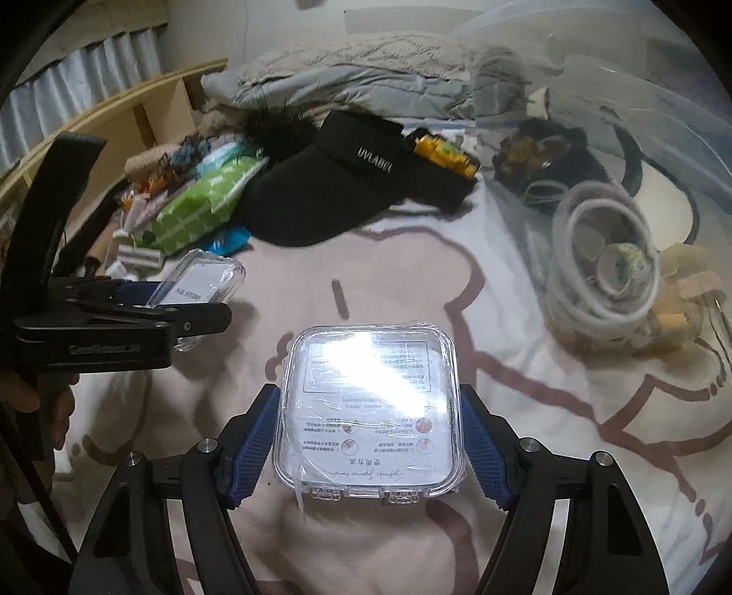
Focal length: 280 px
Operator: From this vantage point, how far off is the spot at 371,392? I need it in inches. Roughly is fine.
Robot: About 4 inches.
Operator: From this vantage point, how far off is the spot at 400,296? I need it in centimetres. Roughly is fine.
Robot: About 19 centimetres.
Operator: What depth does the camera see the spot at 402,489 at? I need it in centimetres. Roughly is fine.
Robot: About 9 centimetres.
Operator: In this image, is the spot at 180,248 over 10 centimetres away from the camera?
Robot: Yes.
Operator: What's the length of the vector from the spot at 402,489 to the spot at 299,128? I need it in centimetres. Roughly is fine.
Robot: About 41 centimetres.
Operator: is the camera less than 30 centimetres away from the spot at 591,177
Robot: Yes.
